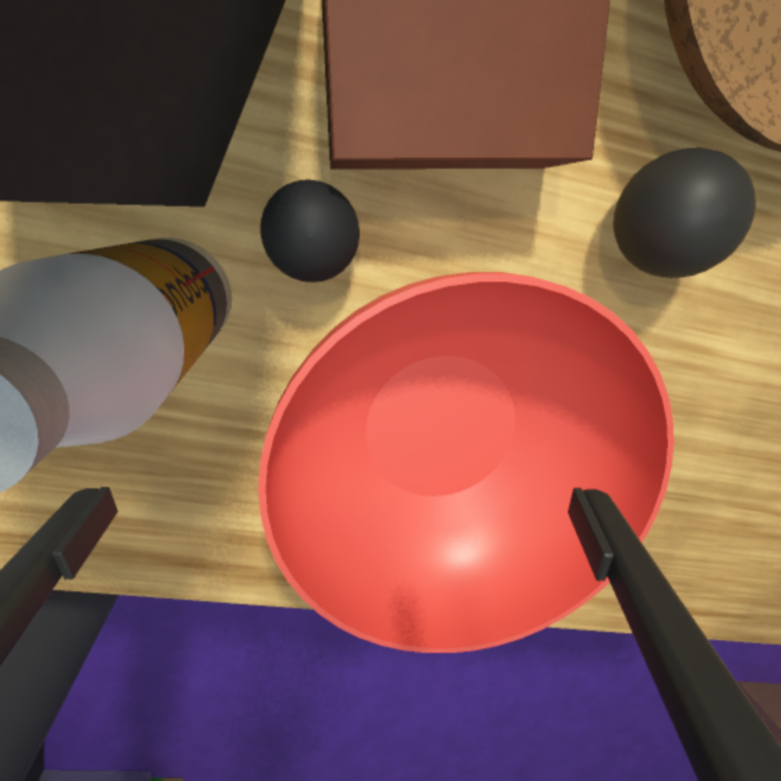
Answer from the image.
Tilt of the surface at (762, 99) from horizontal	29 deg
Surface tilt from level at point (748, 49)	0 deg
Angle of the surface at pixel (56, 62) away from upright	0 deg
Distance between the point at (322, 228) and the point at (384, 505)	157mm
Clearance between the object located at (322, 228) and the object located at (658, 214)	120mm
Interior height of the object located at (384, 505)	64mm
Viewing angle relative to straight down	21 deg
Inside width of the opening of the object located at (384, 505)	180mm
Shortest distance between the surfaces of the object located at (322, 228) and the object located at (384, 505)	20mm
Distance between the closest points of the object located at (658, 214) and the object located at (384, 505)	36mm
